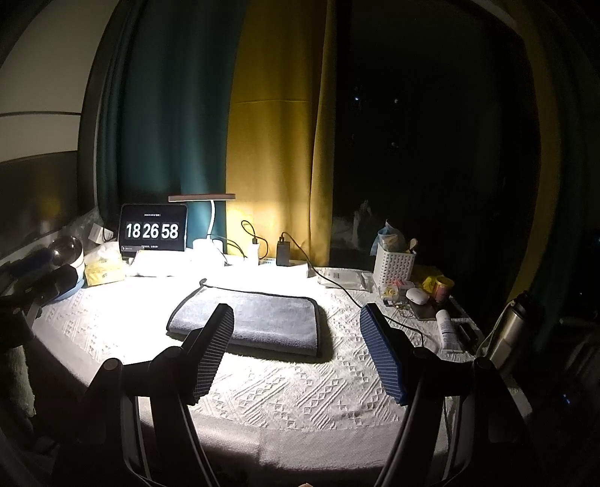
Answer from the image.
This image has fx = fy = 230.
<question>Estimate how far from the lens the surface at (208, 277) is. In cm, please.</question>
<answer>61 cm</answer>
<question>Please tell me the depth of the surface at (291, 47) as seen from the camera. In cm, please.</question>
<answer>46 cm</answer>
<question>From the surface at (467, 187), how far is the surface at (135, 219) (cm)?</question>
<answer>116 cm</answer>
